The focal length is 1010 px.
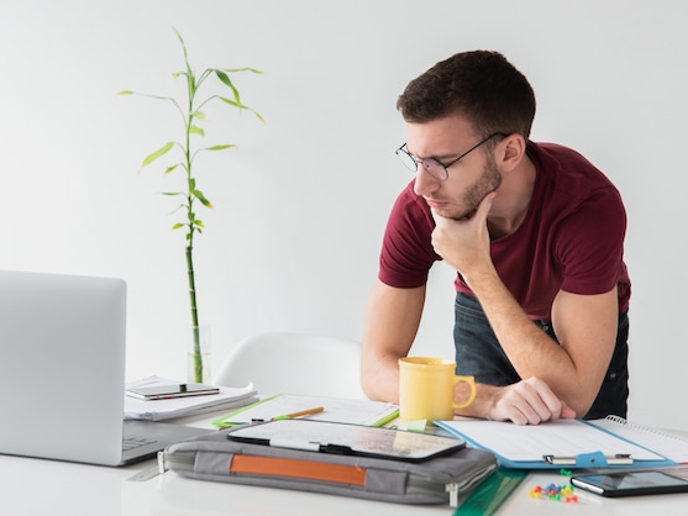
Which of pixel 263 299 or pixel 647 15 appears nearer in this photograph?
pixel 647 15

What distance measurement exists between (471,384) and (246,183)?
2.12m

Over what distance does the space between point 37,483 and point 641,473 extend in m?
0.82

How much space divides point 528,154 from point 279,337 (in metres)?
0.75

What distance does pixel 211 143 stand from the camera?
3.69 m

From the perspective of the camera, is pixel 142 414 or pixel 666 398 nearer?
pixel 142 414

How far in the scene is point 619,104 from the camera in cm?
315

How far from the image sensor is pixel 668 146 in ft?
10.2

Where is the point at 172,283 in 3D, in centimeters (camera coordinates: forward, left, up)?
(381, 65, -10)

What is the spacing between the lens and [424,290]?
7.36 ft

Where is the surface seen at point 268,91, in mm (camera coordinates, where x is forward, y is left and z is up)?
(3588, 268, 590)

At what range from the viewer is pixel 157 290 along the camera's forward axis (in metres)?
3.84

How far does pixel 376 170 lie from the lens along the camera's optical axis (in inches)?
137

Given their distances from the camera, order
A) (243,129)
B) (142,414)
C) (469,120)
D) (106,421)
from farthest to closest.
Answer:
(243,129) → (469,120) → (142,414) → (106,421)

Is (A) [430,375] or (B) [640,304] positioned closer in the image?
(A) [430,375]

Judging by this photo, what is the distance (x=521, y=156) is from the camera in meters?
2.13

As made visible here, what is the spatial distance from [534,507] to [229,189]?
256cm

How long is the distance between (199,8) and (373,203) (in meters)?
0.98

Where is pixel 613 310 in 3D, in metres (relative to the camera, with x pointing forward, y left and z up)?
(1.99, -0.53, -0.10)

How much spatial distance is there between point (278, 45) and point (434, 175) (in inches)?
67.0

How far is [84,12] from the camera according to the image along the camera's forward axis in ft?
12.6

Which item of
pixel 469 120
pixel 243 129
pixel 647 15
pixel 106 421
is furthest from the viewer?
pixel 243 129

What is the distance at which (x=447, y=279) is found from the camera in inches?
134
